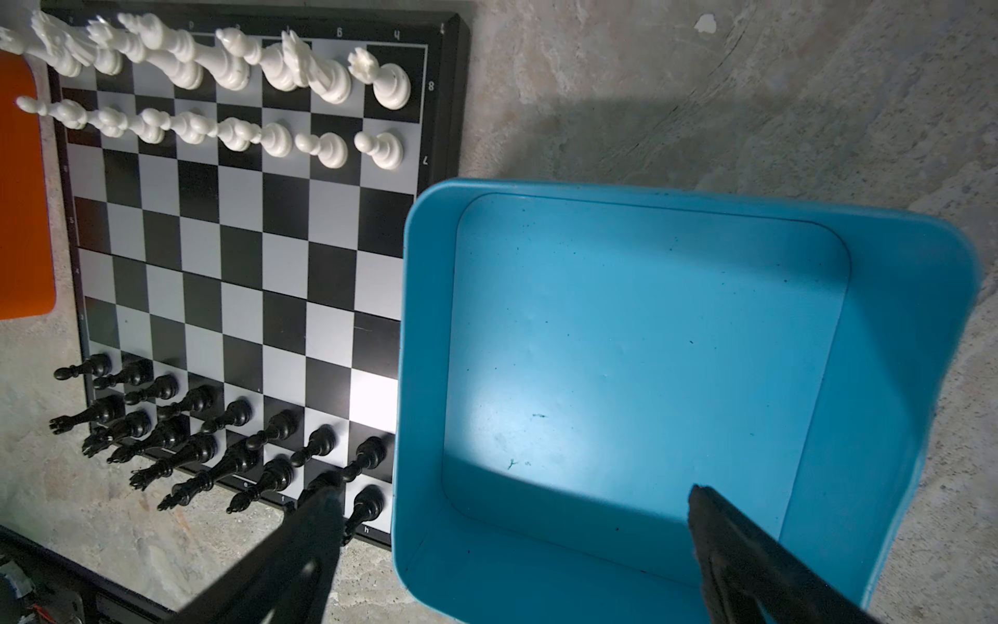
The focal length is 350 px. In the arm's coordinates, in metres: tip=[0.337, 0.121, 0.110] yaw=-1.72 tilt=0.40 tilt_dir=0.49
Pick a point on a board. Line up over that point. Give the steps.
Board: at (242, 242)
Where the gripper would land: (554, 377)
Gap right in the image ≈ -0.185 m
Gap up in the image ≈ 0.068 m
Image right, in the arm's axes = (cos(yaw), sin(yaw)) = (cos(-1.72), sin(-1.72)) = (-0.149, -0.989)
Image up, in the arm's axes = (-sin(yaw), cos(yaw)) = (0.989, -0.149)
Move = gap right × image right + gap up × image up = -0.185 × (-0.149, -0.989) + 0.068 × (0.989, -0.149) = (0.095, 0.173) m
Goal = tip + move = (0.337, 0.121) + (0.095, 0.173) = (0.432, 0.294) m
Length of the move = √(0.095² + 0.173²) = 0.197 m
Lined up already (within 0.02 m)? 0.197 ≥ 0.02, so no
